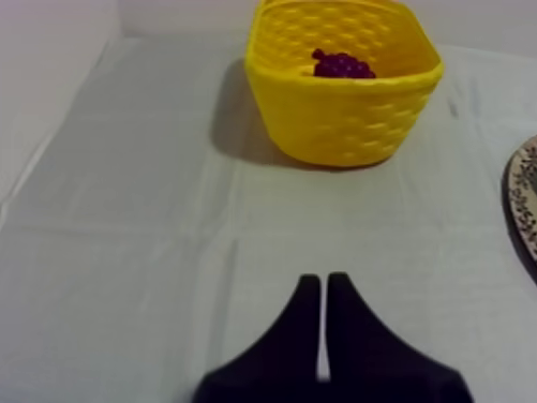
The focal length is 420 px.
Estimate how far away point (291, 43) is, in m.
0.524
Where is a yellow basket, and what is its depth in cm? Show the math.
Position in the image: (339, 120)
Endpoints: (251, 83), (435, 83)
Span in pixels = 435 − 251 = 184 px
Actual span ≈ 16.8 cm
Distance from the camera = focal length × actual span / span in pixels = 420 × 16.8 / 184 = 38.3 cm
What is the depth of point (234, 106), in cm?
49.9
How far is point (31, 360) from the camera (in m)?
0.270
